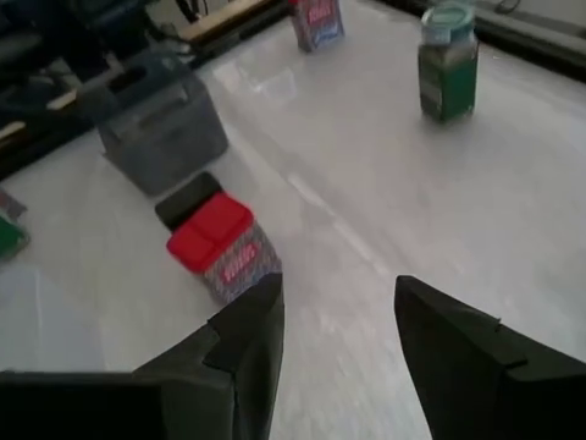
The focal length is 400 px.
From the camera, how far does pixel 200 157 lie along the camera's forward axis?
1.574ft

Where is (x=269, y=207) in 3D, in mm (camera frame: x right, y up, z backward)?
(-25, 14, -430)

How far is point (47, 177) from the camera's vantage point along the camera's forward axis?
2.018 ft

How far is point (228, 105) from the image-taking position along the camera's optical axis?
594mm

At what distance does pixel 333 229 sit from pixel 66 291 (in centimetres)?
30.2

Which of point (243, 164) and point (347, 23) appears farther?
point (347, 23)

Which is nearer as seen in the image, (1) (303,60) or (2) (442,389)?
(2) (442,389)

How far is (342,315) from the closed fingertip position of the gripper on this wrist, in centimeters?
22.4

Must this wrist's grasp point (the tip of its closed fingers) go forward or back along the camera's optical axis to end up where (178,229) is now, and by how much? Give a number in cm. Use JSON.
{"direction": "forward", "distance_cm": 21.2}

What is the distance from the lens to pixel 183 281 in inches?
15.65

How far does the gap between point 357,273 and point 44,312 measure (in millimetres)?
273

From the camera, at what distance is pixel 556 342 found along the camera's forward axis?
0.863 ft

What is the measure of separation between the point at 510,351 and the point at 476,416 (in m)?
0.01

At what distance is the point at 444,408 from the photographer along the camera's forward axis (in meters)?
0.07

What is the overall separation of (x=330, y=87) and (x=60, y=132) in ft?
1.51

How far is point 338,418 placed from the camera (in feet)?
0.90

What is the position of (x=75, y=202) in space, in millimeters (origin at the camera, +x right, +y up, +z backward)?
(-298, 24, -549)

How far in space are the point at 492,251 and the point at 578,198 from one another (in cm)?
9.0

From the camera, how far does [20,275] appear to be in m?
0.36

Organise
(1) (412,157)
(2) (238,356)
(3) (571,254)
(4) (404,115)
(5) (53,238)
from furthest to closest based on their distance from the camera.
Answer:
(5) (53,238)
(4) (404,115)
(1) (412,157)
(3) (571,254)
(2) (238,356)

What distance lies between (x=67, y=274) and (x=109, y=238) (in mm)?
58

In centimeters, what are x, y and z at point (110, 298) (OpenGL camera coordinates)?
(-18.8, -8.1, -41.2)

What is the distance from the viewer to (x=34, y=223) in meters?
0.55

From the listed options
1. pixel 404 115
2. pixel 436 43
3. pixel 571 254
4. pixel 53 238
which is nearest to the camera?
pixel 571 254

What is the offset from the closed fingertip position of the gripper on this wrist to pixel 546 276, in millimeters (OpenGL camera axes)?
(179, -24, -185)

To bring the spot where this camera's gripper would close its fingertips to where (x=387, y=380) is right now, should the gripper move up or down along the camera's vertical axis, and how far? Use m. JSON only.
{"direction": "down", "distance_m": 0.096}

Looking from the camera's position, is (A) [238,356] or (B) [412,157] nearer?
(A) [238,356]
